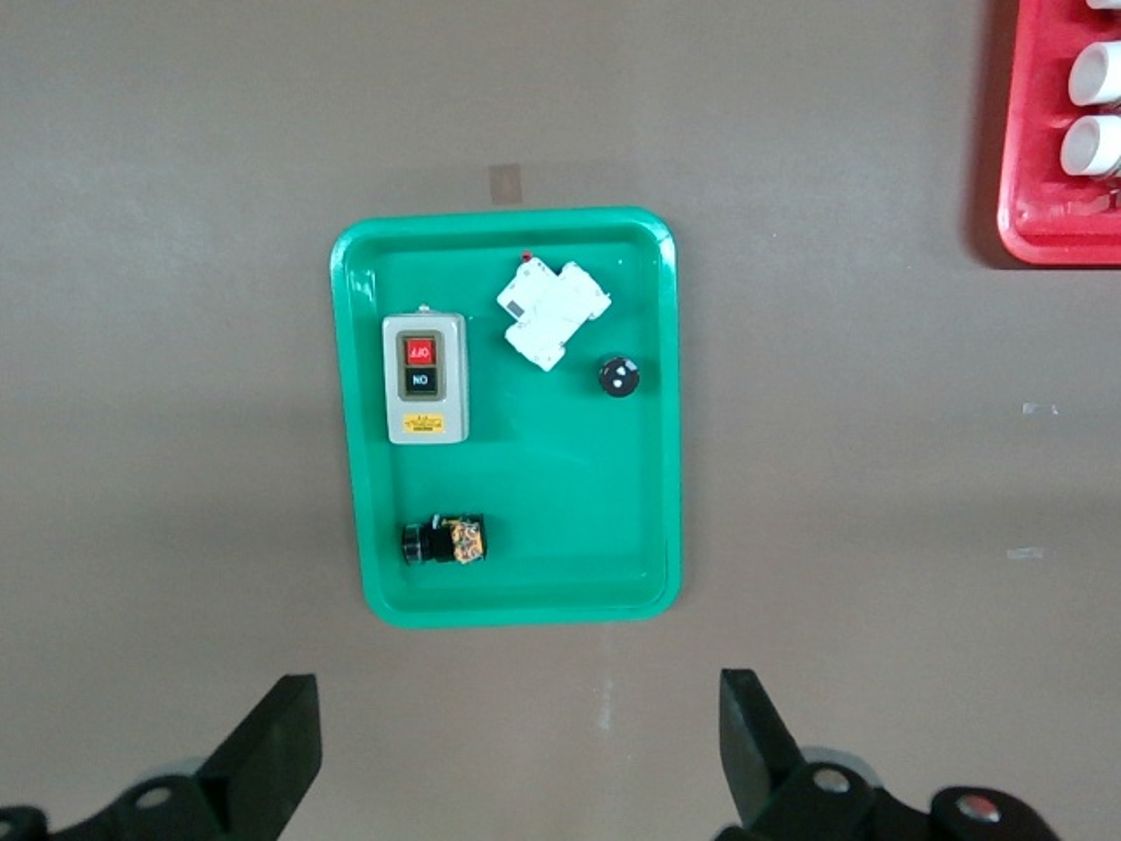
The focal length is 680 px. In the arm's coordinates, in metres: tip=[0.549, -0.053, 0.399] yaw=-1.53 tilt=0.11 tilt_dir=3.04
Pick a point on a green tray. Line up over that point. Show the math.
Green tray: pixel (570, 468)
Spot straight below the gripper: (561, 406)
Error right in the picture ≈ 0.006 m
Error up in the picture ≈ -0.053 m
Picture right, in the arm's axes = (cos(yaw), sin(yaw)) = (cos(-1.53), sin(-1.53)) = (0.041, -0.999)
Picture up, in the arm's axes = (-sin(yaw), cos(yaw)) = (0.999, 0.041)
Move = error right * picture right + error up * picture up = 0.006 * (0.041, -0.999) + (-0.053) * (0.999, 0.041) = (-0.053, -0.008) m
Goal = tip + move = (0.549, -0.053) + (-0.053, -0.008) = (0.496, -0.061) m
Length of the move = sqrt((-0.053)^2 + (-0.008)^2) = 0.054 m
Already lined up (within 0.02 m)? 0.054 >= 0.02, so no
